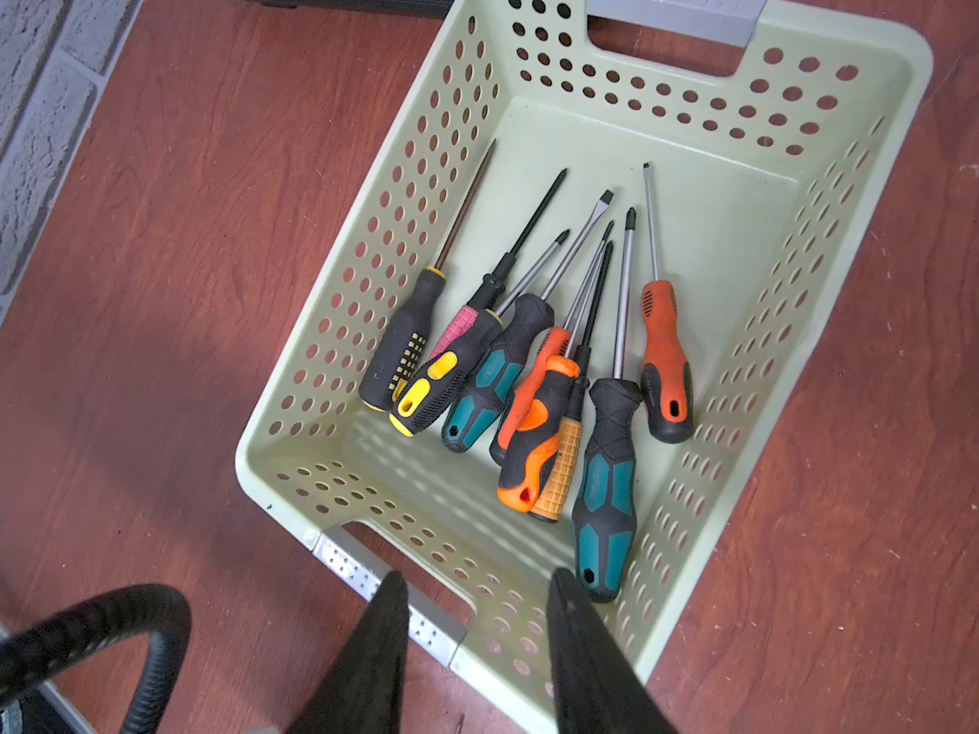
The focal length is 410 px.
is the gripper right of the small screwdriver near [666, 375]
Nope.
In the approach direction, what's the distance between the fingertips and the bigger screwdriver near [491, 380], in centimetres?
15.0
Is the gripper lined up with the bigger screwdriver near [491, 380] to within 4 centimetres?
Yep.
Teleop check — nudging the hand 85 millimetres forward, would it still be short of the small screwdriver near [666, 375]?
Yep.
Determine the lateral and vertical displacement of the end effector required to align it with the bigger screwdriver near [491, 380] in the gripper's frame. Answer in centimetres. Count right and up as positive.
[0.2, -2.9]
